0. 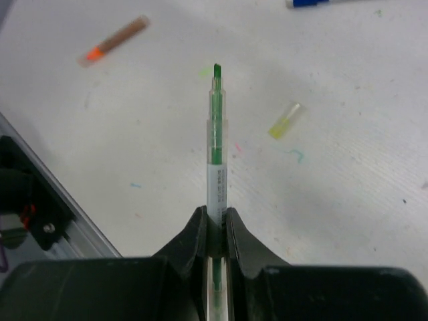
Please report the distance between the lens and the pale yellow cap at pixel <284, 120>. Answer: 0.263 meters.
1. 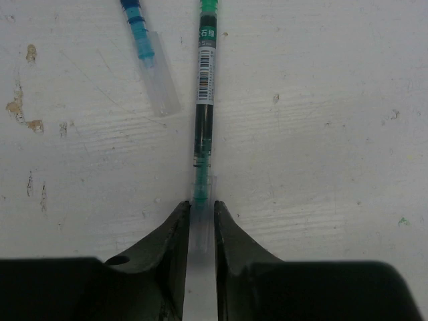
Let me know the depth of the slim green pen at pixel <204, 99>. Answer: 0.141 meters.
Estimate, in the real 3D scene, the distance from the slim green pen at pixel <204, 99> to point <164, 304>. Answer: 0.103 meters.
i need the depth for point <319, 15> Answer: 0.147 meters.
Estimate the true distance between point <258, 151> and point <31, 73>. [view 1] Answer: 0.131 meters.
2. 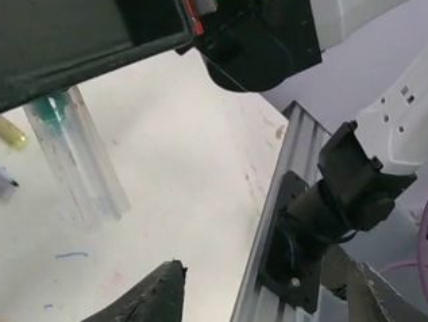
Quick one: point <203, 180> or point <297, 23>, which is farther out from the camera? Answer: Point <203, 180>.
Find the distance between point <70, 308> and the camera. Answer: 0.355 meters.
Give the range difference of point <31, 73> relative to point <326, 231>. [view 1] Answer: -0.022 meters.
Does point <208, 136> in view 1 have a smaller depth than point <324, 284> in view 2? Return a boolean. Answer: True
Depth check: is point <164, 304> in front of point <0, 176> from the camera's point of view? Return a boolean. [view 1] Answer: True
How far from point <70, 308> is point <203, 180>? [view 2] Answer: 0.215 meters.
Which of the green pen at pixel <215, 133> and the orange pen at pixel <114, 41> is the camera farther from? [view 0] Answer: The orange pen.
